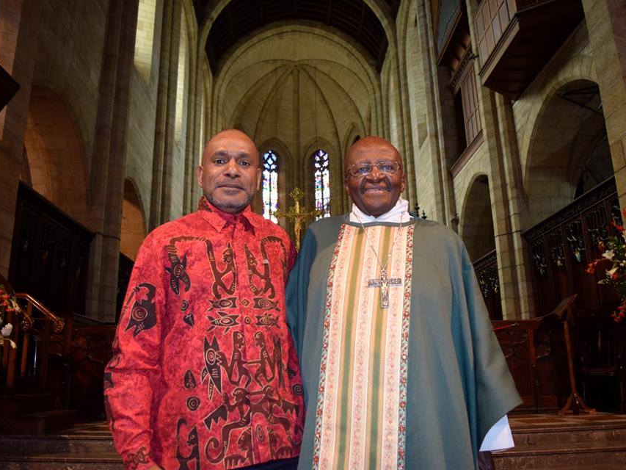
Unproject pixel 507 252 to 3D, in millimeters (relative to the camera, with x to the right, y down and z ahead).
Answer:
(3312, 294, 9227)

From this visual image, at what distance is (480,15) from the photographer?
9600mm

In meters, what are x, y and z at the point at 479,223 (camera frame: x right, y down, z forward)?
(3.88, -0.26, 12.60)

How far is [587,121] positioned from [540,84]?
3.65 feet

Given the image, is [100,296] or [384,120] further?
[384,120]

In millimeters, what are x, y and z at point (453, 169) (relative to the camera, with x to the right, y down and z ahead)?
(3408, -1599, 13138)

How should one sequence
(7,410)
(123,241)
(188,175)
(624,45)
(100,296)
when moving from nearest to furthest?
(7,410) → (624,45) → (100,296) → (123,241) → (188,175)

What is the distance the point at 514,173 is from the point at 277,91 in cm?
1820

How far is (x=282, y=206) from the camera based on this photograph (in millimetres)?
26107

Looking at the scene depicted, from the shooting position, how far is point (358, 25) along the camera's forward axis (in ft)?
67.8

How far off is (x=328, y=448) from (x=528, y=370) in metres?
5.27

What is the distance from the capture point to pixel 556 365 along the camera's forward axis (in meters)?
6.15

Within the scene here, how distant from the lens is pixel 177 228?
1.68 meters

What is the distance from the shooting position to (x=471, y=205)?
12.3 meters

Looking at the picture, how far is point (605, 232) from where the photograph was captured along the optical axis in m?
6.82

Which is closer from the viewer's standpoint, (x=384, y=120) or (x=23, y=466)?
(x=23, y=466)

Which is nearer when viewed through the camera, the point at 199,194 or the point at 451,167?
the point at 451,167

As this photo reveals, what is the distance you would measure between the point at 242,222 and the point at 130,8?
10148 millimetres

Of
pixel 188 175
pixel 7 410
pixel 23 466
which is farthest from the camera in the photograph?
pixel 188 175

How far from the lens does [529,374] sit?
615cm

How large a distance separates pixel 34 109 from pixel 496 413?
28.3ft

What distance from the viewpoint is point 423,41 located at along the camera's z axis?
14769 millimetres

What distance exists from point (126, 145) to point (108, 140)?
0.51 m
